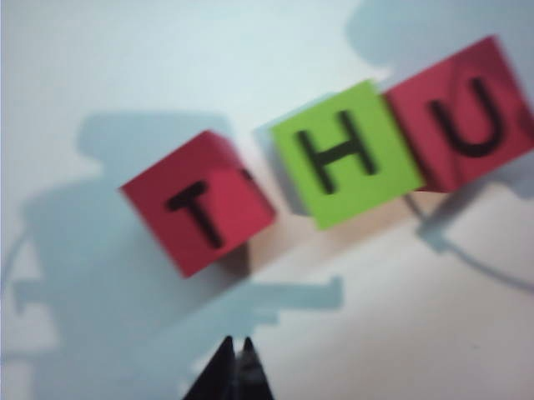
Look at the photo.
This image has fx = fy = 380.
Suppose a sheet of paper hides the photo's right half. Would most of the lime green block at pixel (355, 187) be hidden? yes
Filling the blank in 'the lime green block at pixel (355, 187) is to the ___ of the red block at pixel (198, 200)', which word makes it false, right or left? left
